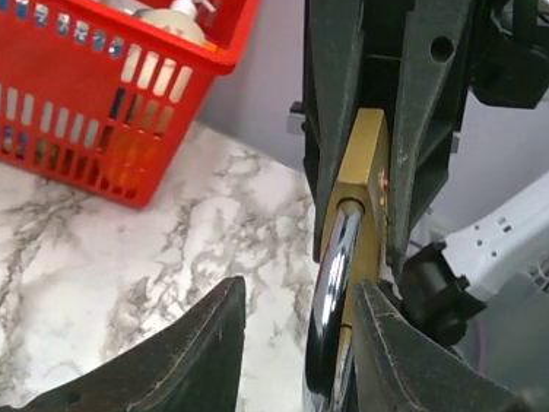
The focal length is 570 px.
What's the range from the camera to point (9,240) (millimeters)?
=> 569
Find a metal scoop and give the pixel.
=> Not in the image.
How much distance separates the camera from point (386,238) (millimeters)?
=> 191
